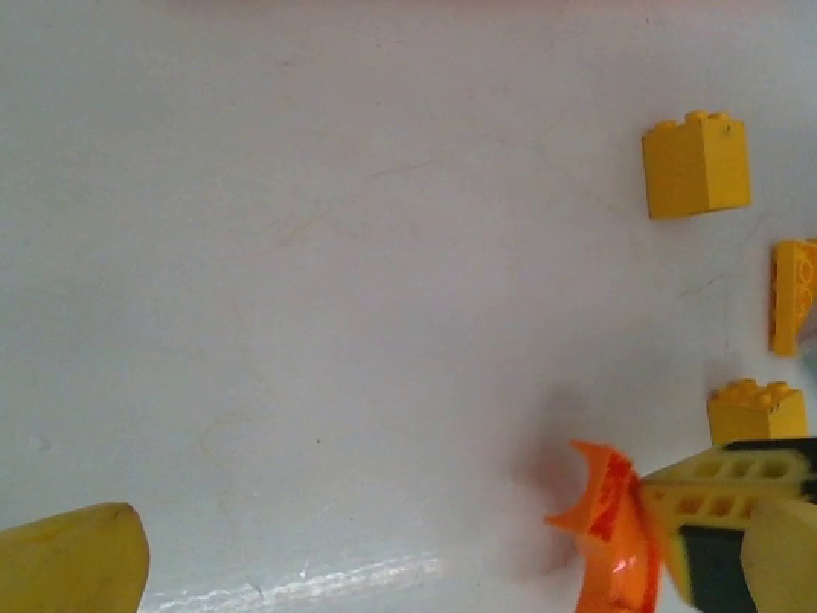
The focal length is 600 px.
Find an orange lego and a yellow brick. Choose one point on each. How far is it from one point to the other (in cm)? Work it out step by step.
Orange lego: at (800, 261), depth: about 32.6 cm
Yellow brick: at (695, 159), depth: about 25.7 cm
Offset across the image: about 9.6 cm
Depth offset = 32.6 - 25.7 = 6.9 cm
Distance = sqrt(offset across the image^2 + depth offset^2) = sqrt(9.6^2 + 6.9^2) = 11.8 cm
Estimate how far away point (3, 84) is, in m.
0.151
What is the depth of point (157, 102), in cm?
17.0
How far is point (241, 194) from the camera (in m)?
0.182
